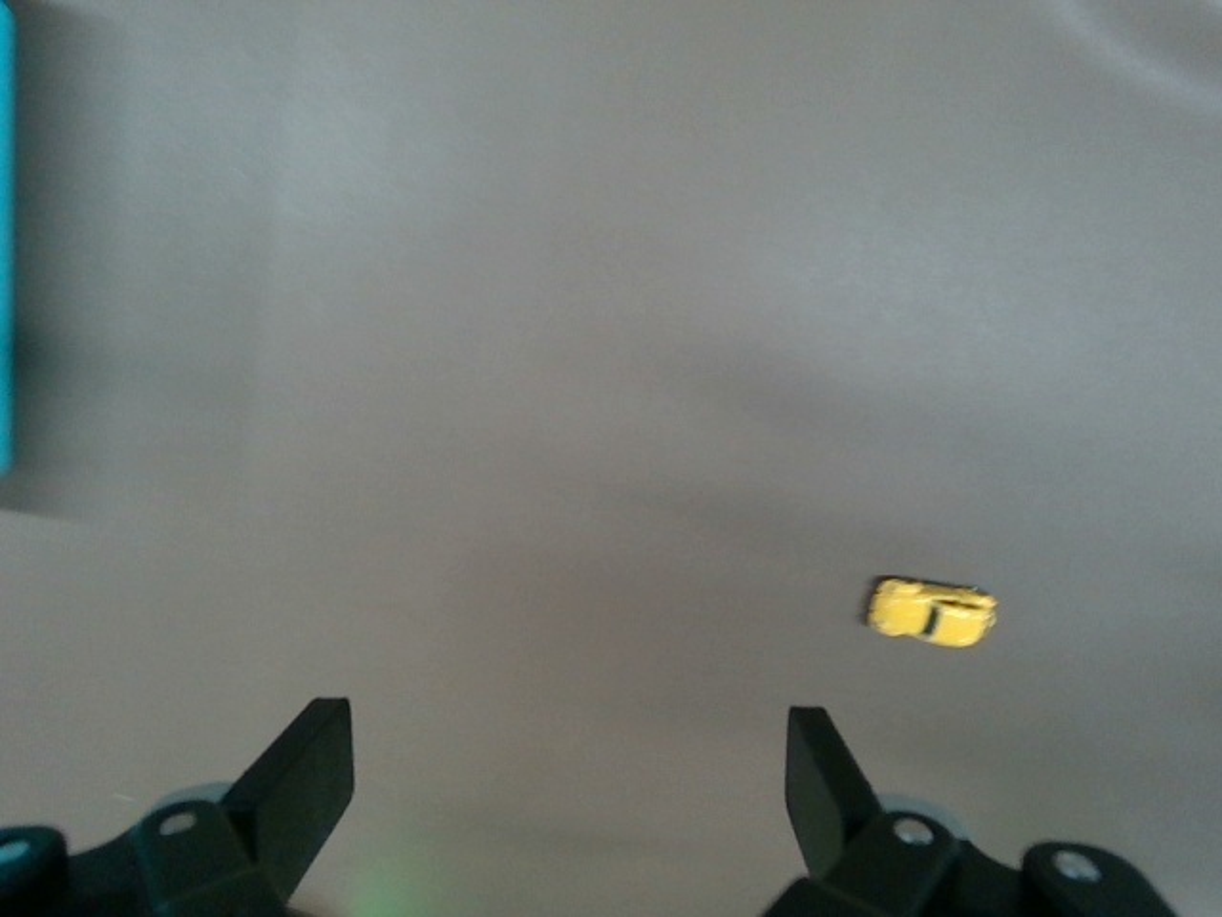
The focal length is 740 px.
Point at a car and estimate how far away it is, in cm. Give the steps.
Pixel: (936, 612)
Endpoints: (869, 603), (994, 621)
Size in pixels = √((994 − 869)² + (621 − 603)²) = 126 px
Actual size ≈ 10.7 cm
Depth = focal length × actual size ÷ size in pixels = 740 × 10.7 ÷ 126 = 62.8 cm
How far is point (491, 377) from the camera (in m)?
0.54
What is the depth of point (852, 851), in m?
0.11
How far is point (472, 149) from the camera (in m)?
0.49
